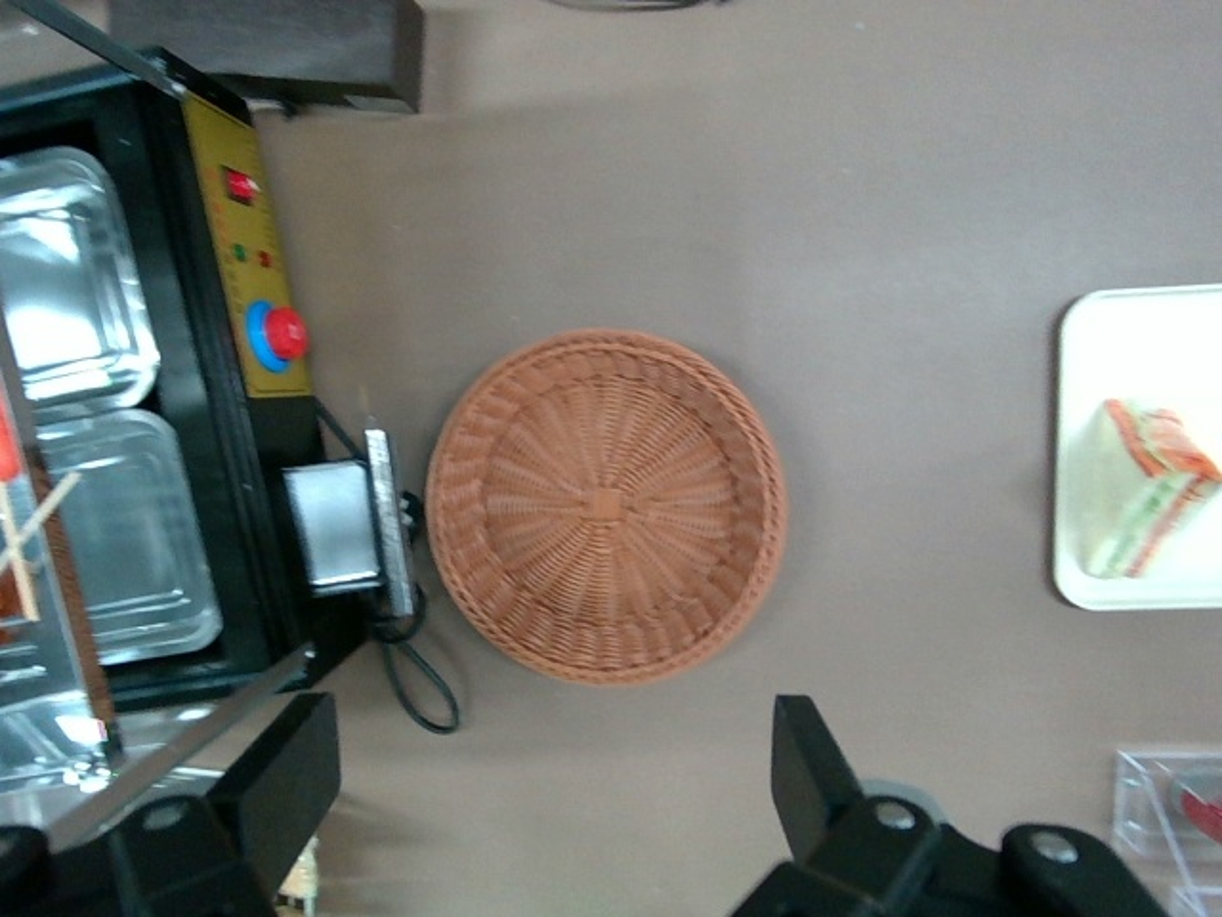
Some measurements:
The z-distance from the camera to the round reddish-brown basket is 63.3cm.
Width-wise, the round reddish-brown basket comes in at 29.1cm.
